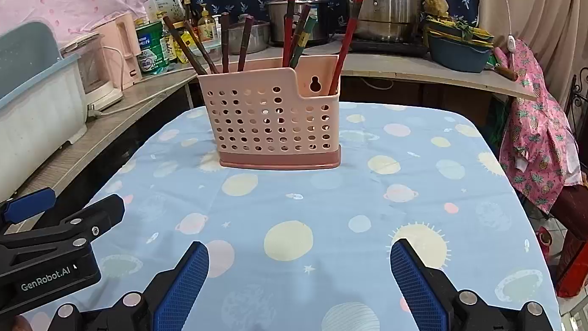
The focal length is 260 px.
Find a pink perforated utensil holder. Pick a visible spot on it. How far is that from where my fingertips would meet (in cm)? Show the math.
Where the fingertips would meet: at (302, 248), depth ~ 12.9 cm
Pink perforated utensil holder: at (273, 117), depth ~ 33.4 cm
Ahead = object depth - fingertip depth = 33.4 - 12.9 = 20.5 cm
Right of the fingertips ~ -3.5 cm
Down from the fingertips ~ -11.2 cm
Total distance = sqrt(ahead**2 + right**2 + down**2) = sqrt(20.5**2 + (-3.5)**2 + (-11.2)**2) = 23.6 cm
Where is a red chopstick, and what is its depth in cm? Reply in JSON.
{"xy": [351, 27], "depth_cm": 24.4}
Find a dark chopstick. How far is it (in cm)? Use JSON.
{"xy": [243, 56], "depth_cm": 28.1}
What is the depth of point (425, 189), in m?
0.32
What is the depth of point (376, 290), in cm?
22.0
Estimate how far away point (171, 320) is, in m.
0.07
